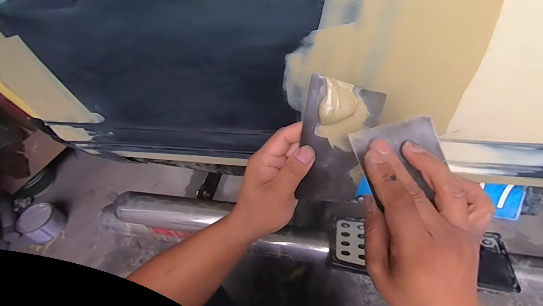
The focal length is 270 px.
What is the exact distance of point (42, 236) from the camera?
1033 millimetres

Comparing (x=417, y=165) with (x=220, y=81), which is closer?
(x=417, y=165)

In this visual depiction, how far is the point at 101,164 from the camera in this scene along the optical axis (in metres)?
1.191

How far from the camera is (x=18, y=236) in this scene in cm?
105.9

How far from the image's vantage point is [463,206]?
0.198 metres

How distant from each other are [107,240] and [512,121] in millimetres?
1262

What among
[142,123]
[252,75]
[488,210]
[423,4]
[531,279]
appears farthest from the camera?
[531,279]

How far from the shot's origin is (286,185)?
0.250m

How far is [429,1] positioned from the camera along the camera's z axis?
0.238m

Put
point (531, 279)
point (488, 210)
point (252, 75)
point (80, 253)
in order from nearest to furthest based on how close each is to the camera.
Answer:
1. point (488, 210)
2. point (252, 75)
3. point (531, 279)
4. point (80, 253)

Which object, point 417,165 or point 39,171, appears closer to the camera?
point 417,165

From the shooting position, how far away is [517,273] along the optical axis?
51.5 cm

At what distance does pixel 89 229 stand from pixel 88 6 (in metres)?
1.090

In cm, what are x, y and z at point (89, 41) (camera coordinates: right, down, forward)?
(-21.9, -13.4, 32.2)

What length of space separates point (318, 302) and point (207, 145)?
0.739 meters

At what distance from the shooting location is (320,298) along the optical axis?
911 mm

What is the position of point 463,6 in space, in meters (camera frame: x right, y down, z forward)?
(0.169, -0.129, 0.236)

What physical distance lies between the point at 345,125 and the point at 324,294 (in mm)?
834

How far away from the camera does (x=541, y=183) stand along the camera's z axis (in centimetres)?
41.5

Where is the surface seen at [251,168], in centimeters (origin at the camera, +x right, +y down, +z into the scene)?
(-2.0, 1.5, 26.1)

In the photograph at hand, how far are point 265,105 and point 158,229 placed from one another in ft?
1.440

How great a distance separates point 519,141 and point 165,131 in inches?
19.61

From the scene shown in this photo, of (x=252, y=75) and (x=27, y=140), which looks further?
(x=27, y=140)
